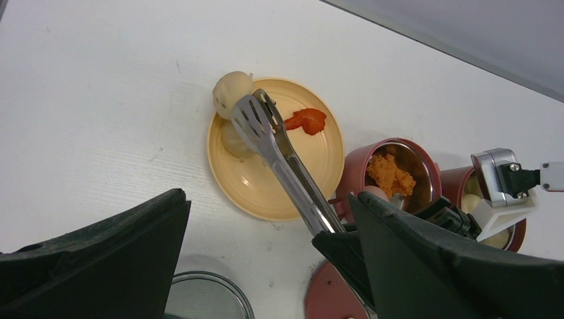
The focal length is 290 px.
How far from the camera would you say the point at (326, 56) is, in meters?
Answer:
~0.477 meters
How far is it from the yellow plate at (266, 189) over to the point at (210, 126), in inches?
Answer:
~4.5 inches
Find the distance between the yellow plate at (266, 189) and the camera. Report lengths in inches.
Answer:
~15.8 inches
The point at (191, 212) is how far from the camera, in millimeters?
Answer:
~366 millimeters
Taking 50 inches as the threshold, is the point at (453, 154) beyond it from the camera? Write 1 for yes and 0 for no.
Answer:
0
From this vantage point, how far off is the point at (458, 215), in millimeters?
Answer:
~215 millimeters
